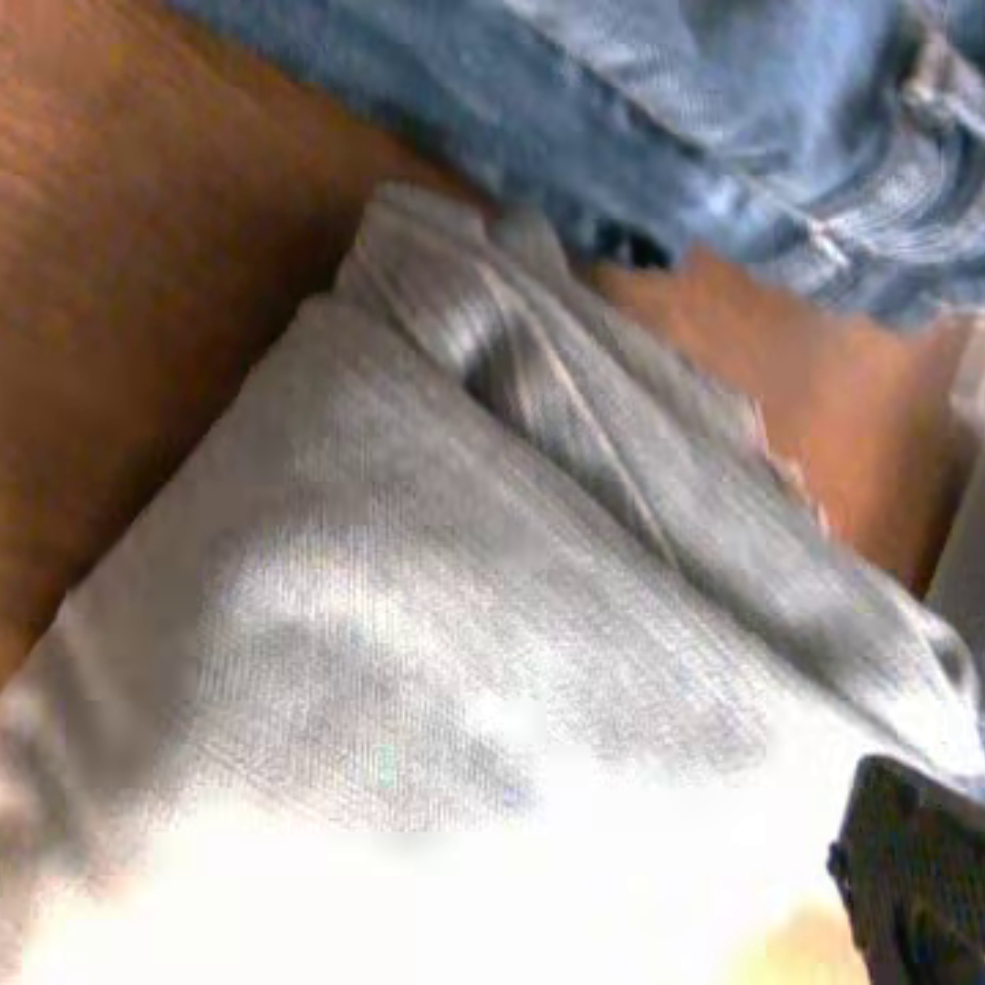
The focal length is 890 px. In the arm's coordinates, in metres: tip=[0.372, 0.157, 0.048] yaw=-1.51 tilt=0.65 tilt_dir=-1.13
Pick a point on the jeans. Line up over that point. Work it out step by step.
Jeans: at (868, 140)
Spot straight below the gripper: (274, 697)
Offset right in the picture: about 0.121 m
Offset up in the picture: about 0.083 m
Picture right, in the arm's axes = (cos(yaw), sin(yaw)) = (cos(-1.51), sin(-1.51)) = (0.061, -0.998)
Picture up, in the arm's axes = (-sin(yaw), cos(yaw)) = (0.998, 0.061)
Move = offset right * picture right + offset up * picture up = 0.121 * (0.061, -0.998) + 0.083 * (0.998, 0.061) = (0.090, -0.116) m
New position = tip + move = (0.372, 0.157) + (0.090, -0.116) = (0.462, 0.041) m
Distance to move = sqrt(0.090^2 + (-0.116)^2) = 0.147 m
Lined up to begin with (within 0.02 m)? 0.147 >= 0.02, so no
